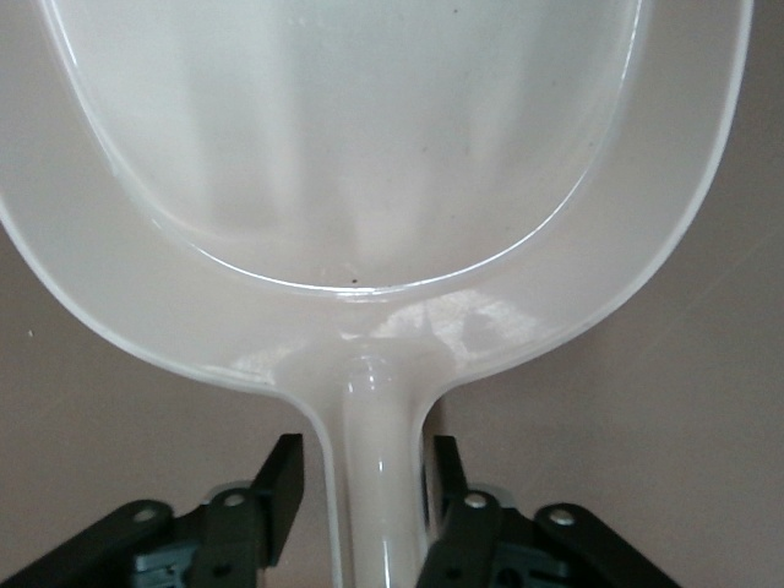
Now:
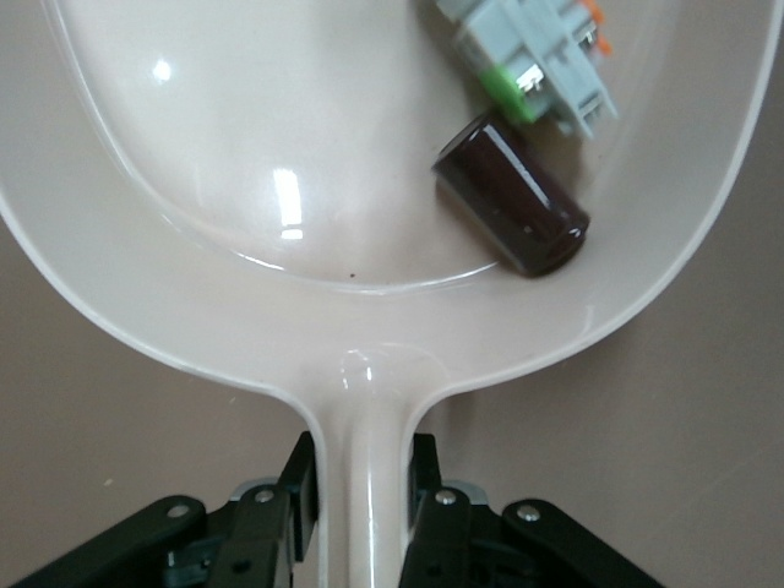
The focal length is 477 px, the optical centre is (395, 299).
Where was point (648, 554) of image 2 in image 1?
[611, 412]
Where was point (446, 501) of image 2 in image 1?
on the gripper
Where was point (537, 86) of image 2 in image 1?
out of view
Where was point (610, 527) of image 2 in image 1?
[564, 391]
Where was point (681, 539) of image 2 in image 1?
[649, 387]
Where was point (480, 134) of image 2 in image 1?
out of view
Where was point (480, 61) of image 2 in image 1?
out of view
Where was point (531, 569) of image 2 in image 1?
on the gripper
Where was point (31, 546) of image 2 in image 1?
out of view
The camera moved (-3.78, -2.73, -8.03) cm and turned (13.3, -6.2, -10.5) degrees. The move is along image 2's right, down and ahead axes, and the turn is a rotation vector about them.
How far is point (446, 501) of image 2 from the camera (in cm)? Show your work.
Same point in image 1: it moves with the camera, so can't triangulate
Depth ≈ 11.6 cm
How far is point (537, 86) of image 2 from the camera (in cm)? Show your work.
Same point in image 1: out of view, so can't triangulate
Depth ≈ 16.0 cm
